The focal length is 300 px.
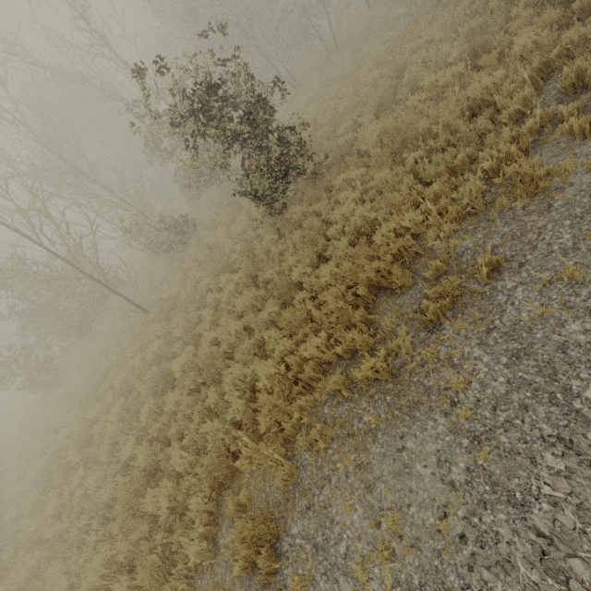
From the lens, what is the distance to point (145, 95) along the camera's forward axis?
6742mm

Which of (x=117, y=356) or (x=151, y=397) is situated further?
(x=117, y=356)

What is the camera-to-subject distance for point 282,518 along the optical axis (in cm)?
394

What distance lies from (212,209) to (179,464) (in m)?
12.8

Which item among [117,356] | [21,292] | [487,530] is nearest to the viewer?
[487,530]

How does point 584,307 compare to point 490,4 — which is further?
point 490,4

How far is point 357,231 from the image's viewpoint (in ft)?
21.5

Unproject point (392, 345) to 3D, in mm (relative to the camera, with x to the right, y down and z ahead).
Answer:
(1320, 682, 4004)

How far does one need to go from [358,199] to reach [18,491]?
14.7 m

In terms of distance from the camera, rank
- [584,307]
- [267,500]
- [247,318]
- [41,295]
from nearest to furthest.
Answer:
1. [584,307]
2. [267,500]
3. [247,318]
4. [41,295]

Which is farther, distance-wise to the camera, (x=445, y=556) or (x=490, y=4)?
(x=490, y=4)

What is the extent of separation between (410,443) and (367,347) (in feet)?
4.73

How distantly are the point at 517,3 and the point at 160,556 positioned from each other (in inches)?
533

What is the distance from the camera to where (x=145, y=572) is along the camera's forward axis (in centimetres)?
443

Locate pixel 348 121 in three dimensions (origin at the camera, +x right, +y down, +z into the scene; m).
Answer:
(1.94, -6.36, 10.80)

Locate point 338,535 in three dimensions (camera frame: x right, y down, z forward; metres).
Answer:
(0.49, 2.74, 3.38)

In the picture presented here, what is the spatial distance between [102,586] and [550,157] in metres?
10.1

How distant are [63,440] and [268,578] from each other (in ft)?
36.4

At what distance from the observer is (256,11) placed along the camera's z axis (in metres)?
18.1

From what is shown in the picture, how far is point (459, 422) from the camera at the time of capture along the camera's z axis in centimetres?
324

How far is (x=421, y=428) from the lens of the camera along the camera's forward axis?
11.3 ft

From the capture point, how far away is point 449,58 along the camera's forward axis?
7820 mm

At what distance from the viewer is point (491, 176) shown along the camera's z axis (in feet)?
15.8
